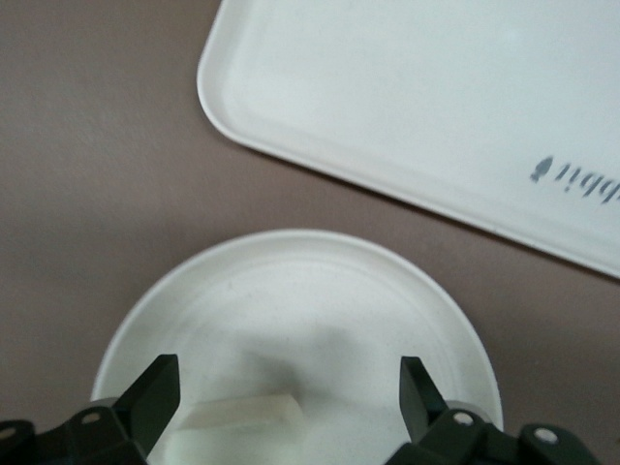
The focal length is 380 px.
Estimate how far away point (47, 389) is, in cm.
20.2
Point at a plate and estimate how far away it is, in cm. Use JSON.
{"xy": [311, 315], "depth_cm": 20.0}
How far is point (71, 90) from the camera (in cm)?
20.4
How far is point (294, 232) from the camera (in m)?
0.19
